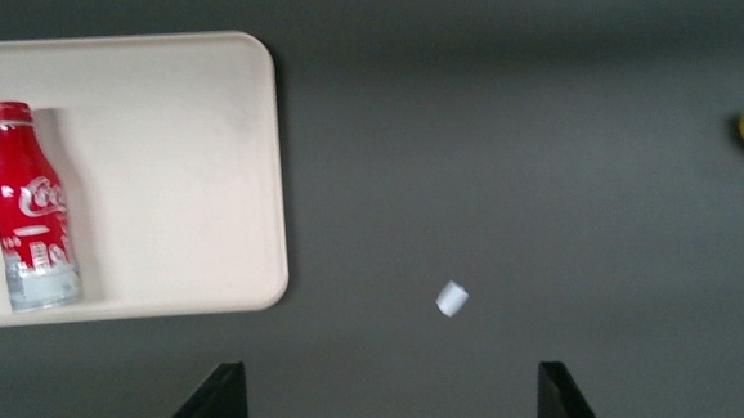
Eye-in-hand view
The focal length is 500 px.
Q1. How far should you strafe to line up with the bottle seen at 31,224? Answer in a sentence.
A1. Taken left-right from the claw, the bottle seen at 31,224 is located 34.0 centimeters to the left.

Q2. Give the along-axis distance from the fingertip plane to the tray seen at 193,162. Answer in a sentence.
A2. Measured along the approach axis, the fingertips are short of the tray seen at 193,162 by 34.1 centimeters.

Q3. How much should the claw move across and up or down to aim at the tray seen at 193,162? Answer in a sentence.
A3. Aligning the claw with the tray seen at 193,162 in the end effector's frame takes 21.3 centimeters to the left and 4.8 centimeters up.

